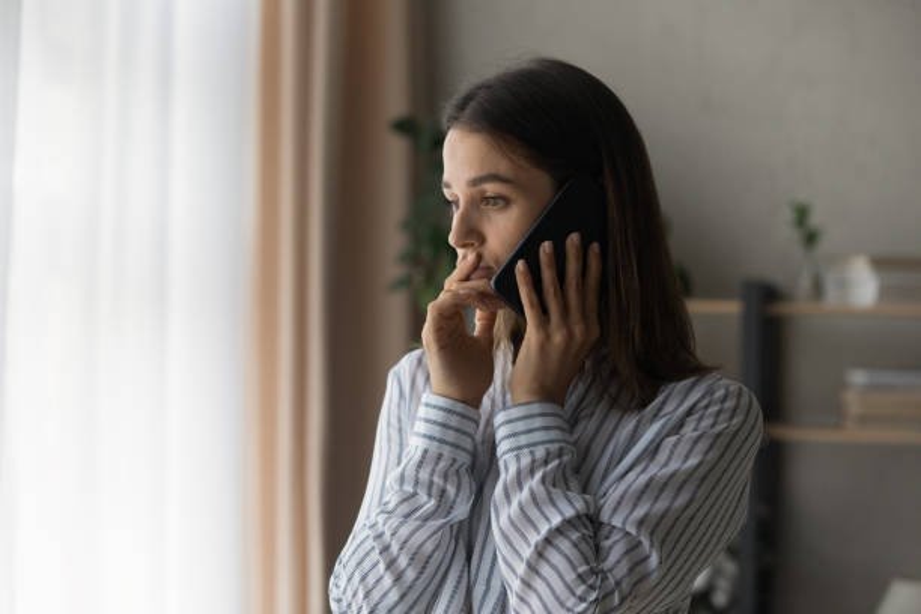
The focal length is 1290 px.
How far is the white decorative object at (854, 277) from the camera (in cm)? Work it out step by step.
Edge pixels: (822, 281), (880, 280)
Real size ≈ 14.0 cm
Size in pixels = √((880 − 822)² + (281 − 280)²) = 58 px
Depth = focal length × real size ÷ size in pixels = 1290 × 14.0 ÷ 58 = 311.4 cm
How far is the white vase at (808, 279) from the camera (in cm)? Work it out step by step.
Edge pixels: (808, 252), (808, 301)
Real size ≈ 12.1 cm
Size in pixels = 301 − 252 = 49 px
Depth = focal length × real size ÷ size in pixels = 1290 × 12.1 ÷ 49 = 318.6 cm
